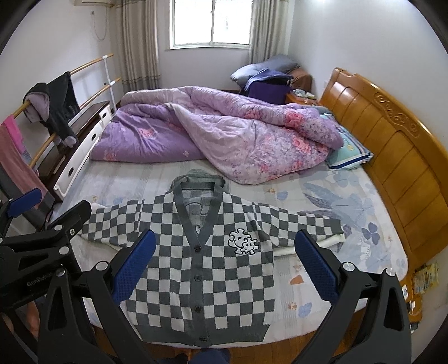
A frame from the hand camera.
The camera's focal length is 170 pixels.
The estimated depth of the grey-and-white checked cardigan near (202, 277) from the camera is 52.7 centimetres.
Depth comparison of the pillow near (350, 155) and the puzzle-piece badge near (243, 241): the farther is the pillow.
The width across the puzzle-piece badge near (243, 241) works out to 12.2 centimetres.
